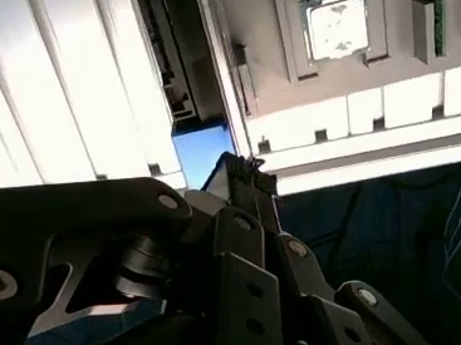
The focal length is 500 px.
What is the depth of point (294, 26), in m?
0.290
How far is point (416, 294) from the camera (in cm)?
146.4
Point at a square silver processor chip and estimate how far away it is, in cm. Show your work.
Location: (334, 19)
Edges: (306, 27), (366, 21)
Span in pixels = sqrt((366 - 306)**2 + (27 - 21)**2) = 60 px
Physical span ~ 3.5 cm
Depth = focal length * physical span / span in pixels = 500 * 3.5 / 60 = 29.2 cm
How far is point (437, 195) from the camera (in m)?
1.291
